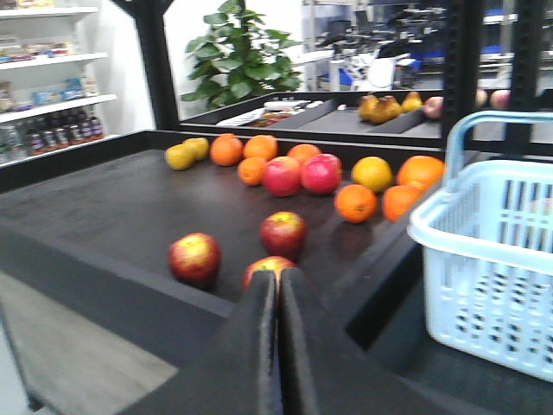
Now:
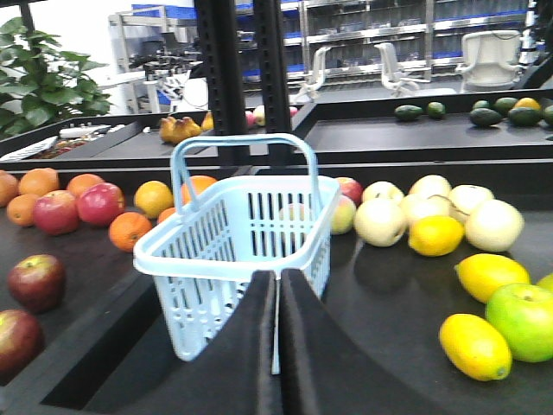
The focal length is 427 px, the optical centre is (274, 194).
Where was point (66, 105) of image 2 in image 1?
[261, 81]
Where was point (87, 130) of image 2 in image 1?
[289, 105]
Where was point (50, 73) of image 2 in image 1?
[253, 50]
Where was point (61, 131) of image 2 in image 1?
[266, 104]
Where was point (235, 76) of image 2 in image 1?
[474, 53]
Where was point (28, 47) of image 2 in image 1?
[238, 26]
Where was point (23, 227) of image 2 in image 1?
[250, 186]
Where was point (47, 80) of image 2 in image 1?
[250, 57]
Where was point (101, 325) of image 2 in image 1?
[364, 288]
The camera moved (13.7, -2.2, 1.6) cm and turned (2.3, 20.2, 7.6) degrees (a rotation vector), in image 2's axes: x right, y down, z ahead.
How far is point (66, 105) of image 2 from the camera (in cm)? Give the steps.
Match in image 1: (261, 81)
Lens distortion: small
Without the rotation = (261, 81) rotated by (-2.3, -20.2, -7.6) degrees = (88, 104)
Disparity in x = 88 - 66 = 22 px
Pixels from centre = 88 - 274 = -186 px
Depth = (focal length * move right - pixels from centre * move ahead) / disparity = (427 * 13.7 - (-186) * 1.6) / 22 = (5849.9 - (-297.6)) / 22 = 6147.5 / 22 = 279.4 cm
